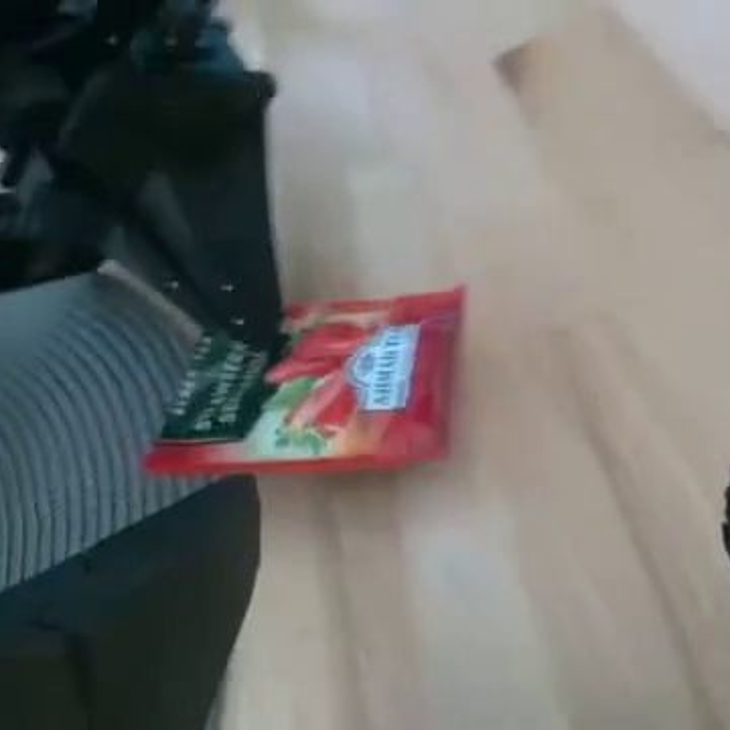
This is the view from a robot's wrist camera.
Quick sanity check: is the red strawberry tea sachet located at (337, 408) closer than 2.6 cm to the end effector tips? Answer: No.
